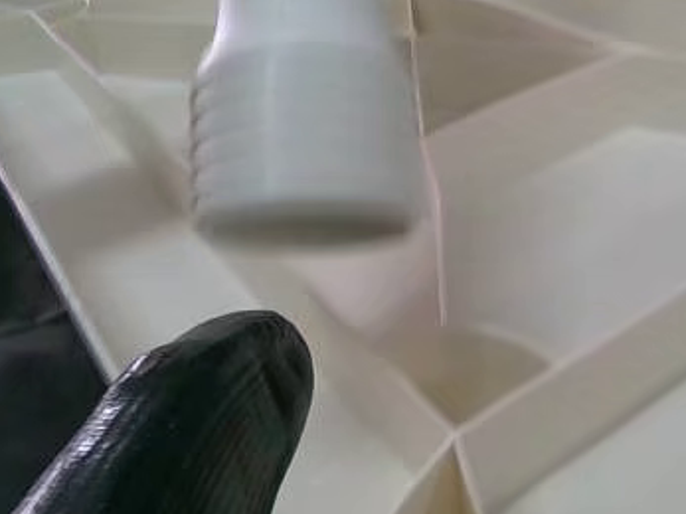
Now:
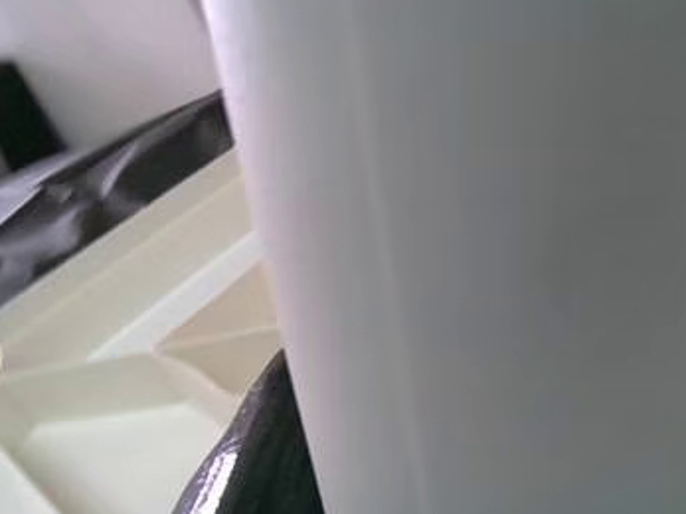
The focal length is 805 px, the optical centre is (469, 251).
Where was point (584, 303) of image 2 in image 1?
out of view
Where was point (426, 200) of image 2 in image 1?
out of view
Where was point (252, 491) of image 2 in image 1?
on the gripper
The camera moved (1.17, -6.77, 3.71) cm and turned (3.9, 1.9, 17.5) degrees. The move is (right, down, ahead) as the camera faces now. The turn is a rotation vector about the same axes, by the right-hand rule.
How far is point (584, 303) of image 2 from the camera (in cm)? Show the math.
Same point in image 1: out of view, so can't triangulate
Depth by eye ≈ 5.2 cm
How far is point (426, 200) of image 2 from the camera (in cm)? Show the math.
Same point in image 1: out of view, so can't triangulate
Depth by eye ≈ 5.1 cm
